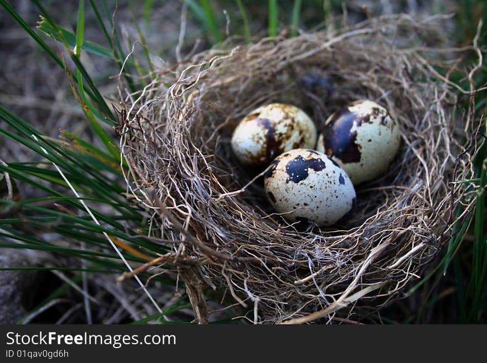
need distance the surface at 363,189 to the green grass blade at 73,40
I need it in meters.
0.126m
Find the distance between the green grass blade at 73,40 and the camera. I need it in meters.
0.222m
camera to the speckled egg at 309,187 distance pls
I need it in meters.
0.216m
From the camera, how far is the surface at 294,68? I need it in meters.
0.265m
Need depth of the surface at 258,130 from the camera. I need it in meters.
0.236m
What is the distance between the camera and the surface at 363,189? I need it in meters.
0.248m
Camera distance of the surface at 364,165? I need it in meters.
0.235m
